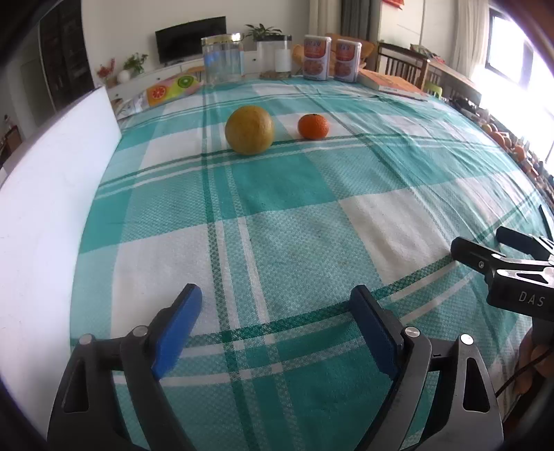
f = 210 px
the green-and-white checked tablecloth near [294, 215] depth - 0.154 m.
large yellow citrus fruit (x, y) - [249, 130]
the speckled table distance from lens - Not in frame.
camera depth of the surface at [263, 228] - 0.147 m.
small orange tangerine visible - YES.
